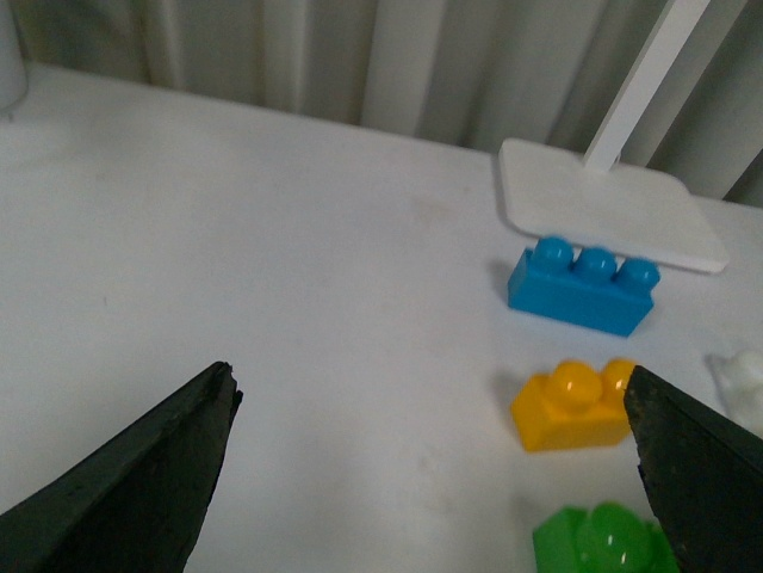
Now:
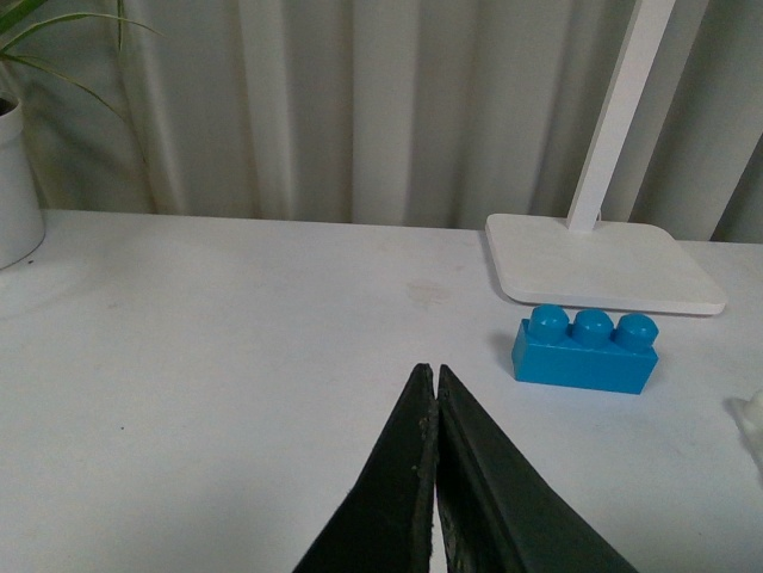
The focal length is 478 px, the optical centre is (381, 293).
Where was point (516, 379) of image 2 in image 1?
[510, 307]
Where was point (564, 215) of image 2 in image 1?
[582, 151]
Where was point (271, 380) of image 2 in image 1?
[261, 274]
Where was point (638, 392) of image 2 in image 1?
[626, 335]
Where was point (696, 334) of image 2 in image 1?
[692, 289]
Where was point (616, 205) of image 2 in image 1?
[638, 149]
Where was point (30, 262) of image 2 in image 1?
[11, 116]
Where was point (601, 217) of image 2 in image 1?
[620, 159]
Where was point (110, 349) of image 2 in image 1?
[95, 221]
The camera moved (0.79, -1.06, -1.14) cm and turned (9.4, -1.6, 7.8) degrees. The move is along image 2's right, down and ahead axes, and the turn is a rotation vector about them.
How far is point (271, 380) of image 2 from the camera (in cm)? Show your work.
Same point in image 1: (261, 274)
Lens distortion: small
With the camera's turn undone = (261, 274) rotated by (-9.4, 1.6, -7.8) degrees = (278, 368)
Disparity in y = 368 - 380 = -12 px
Pixels from centre = 368 - 293 = 75 px
Depth = (focal length * move down - pixels from centre * move ahead) / disparity = (478 * (-1.06) - 75 * (-1.14)) / (-12) = (-506.68 - (-85.5)) / (-12) = -421.18 / (-12) = 35.1 cm
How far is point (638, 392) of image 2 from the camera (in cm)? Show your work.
Same point in image 1: (626, 335)
Lens distortion: small
With the camera's turn undone = (626, 335) rotated by (-9.4, 1.6, -7.8) degrees = (658, 381)
Disparity in x = 658 - 638 = 20 px
Pixels from centre = 658 - 381 = 277 px
Depth = (focal length * move right - pixels from centre * move ahead) / disparity = (478 * 0.79 - 277 * (-1.14)) / 20 = (377.62 - (-315.78)) / 20 = 693.4 / 20 = 34.7 cm
